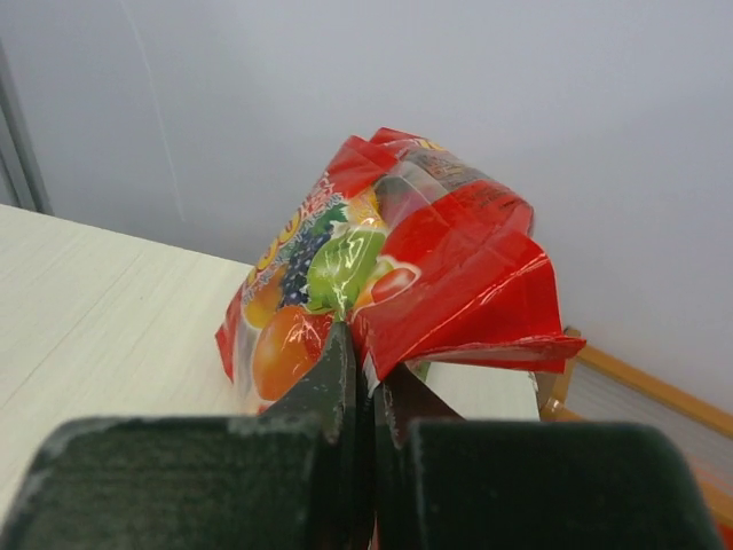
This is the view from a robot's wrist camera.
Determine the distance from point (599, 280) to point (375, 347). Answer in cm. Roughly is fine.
32

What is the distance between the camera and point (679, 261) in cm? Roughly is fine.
33

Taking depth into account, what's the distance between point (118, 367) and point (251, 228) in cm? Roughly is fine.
26

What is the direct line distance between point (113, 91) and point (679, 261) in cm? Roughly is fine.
52

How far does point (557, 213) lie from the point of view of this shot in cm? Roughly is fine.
35

